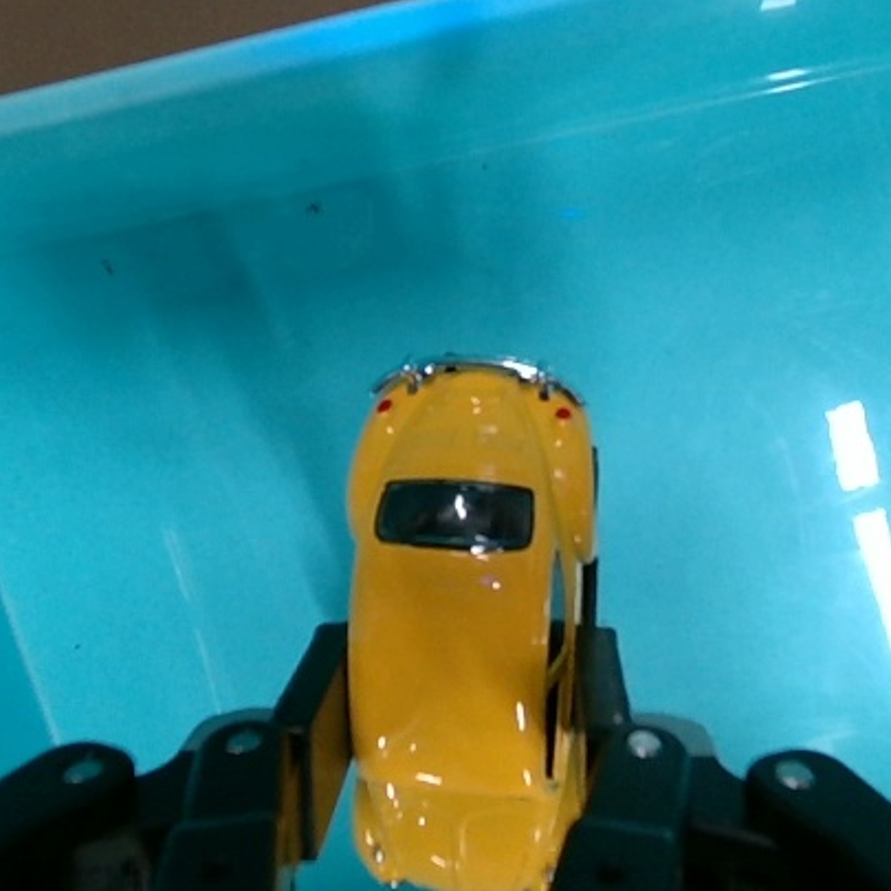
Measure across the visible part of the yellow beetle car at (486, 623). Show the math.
Real span ≈ 3.8 cm
Edges: (350, 623), (575, 623)
Span in the image = 575 - 350 = 225 px
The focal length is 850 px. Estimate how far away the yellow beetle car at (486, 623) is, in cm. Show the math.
Distance from the camera = focal length * real span / span in the image = 850 * 3.8 / 225 = 14.4 cm
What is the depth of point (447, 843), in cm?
13.7
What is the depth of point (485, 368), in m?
0.151
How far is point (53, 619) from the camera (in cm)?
22.1
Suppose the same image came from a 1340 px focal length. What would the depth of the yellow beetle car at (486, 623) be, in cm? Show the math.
Distance from the camera = focal length * real span / span in the image = 1340 * 3.8 / 225 = 22.6 cm
